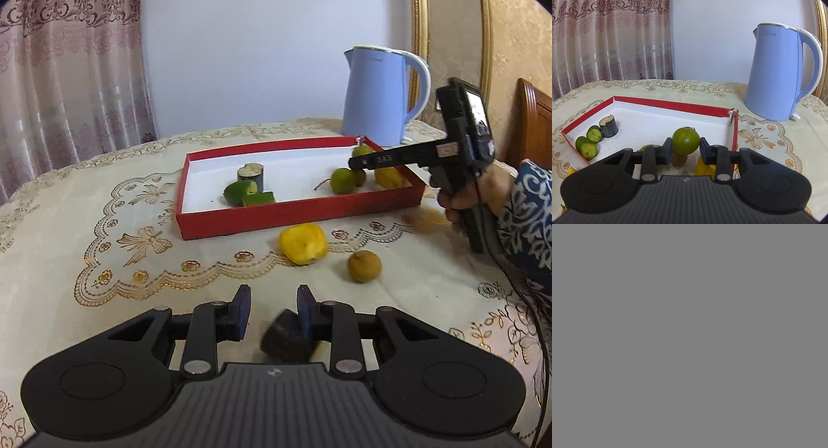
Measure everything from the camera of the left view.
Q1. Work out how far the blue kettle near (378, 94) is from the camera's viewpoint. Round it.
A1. 47 cm

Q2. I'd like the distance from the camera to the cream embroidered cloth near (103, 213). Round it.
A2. 32 cm

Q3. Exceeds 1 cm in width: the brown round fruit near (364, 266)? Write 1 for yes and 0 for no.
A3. 1

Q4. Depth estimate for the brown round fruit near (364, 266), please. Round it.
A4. 21 cm

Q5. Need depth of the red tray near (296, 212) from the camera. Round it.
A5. 28 cm

